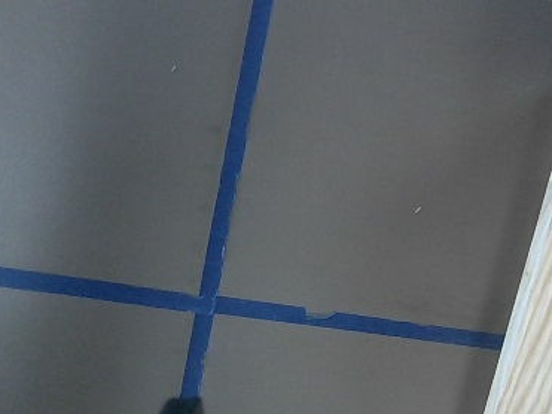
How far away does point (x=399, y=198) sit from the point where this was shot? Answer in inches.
Point (x=399, y=198) sits about 15.0 inches away.

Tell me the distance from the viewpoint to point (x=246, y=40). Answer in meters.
Approximately 0.357 meters.

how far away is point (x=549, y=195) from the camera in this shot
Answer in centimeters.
Around 38.4 centimeters.

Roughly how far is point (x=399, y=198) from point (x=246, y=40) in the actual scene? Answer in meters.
Best guess: 0.115 meters.

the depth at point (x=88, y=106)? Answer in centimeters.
That's 35.2 centimeters.

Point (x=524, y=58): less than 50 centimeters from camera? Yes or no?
Yes.

